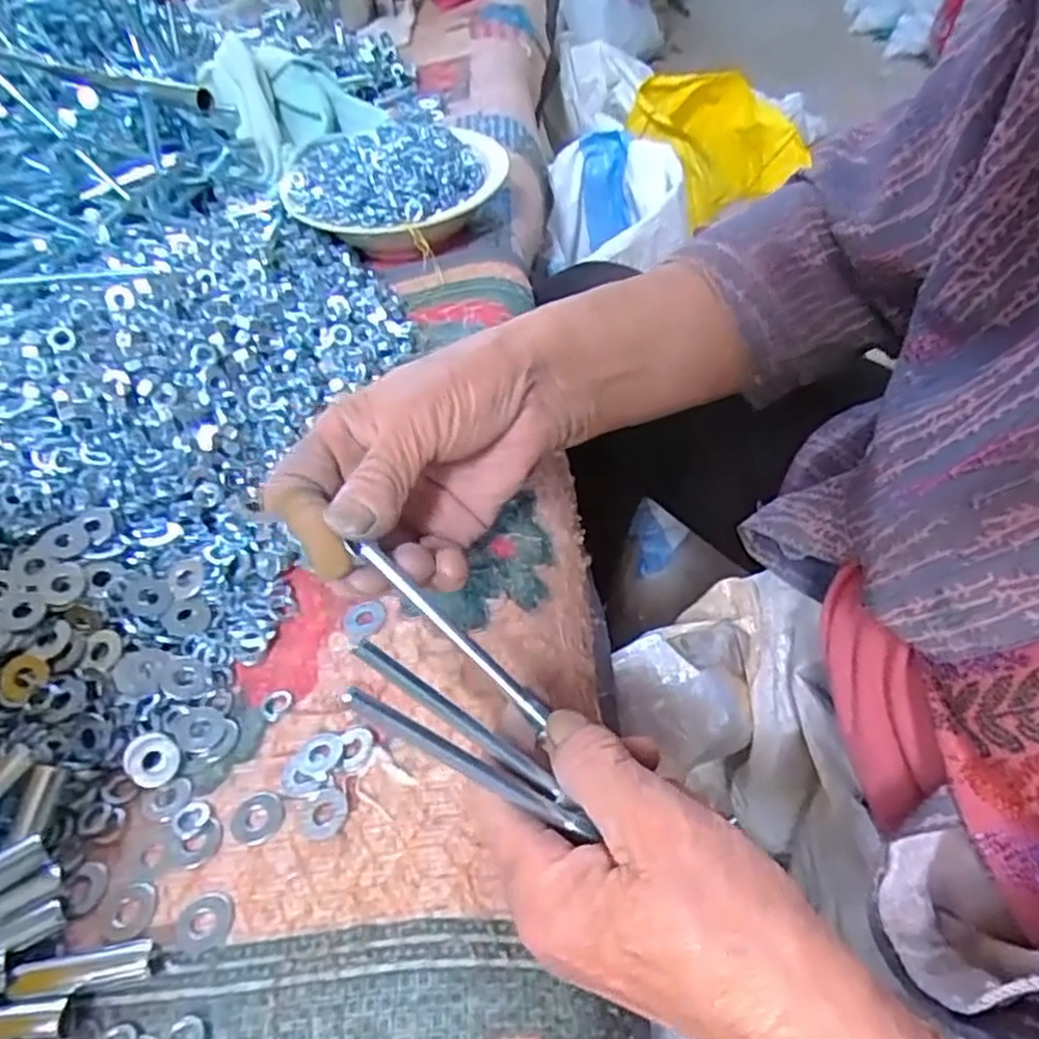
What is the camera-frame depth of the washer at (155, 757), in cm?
28.6
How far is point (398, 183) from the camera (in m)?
0.55
